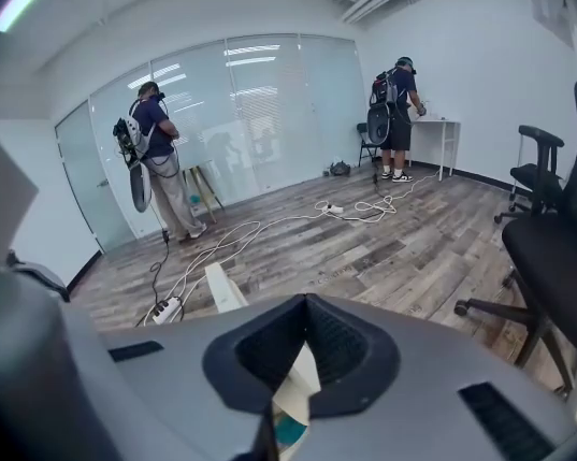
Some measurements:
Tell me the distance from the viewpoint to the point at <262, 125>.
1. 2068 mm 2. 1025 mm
1
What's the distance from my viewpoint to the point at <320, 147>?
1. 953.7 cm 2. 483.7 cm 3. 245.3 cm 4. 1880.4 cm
3
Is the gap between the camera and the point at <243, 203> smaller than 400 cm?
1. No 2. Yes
2
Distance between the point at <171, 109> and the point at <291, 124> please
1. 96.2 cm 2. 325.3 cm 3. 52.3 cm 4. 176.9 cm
4
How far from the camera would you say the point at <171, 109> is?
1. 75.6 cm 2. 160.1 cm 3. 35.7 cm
2
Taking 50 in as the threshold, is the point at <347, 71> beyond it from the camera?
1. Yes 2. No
1
